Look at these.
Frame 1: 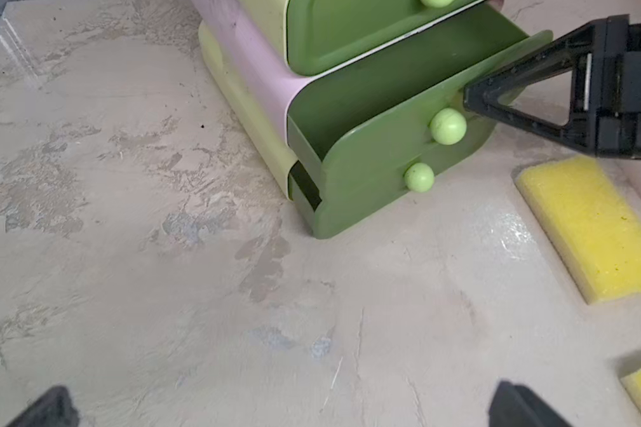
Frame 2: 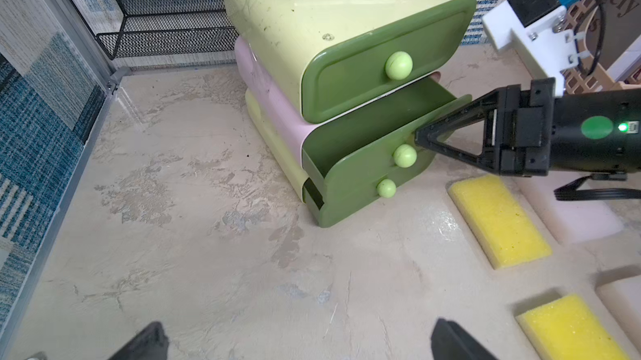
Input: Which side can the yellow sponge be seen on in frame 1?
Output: right
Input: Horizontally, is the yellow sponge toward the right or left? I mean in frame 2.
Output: right
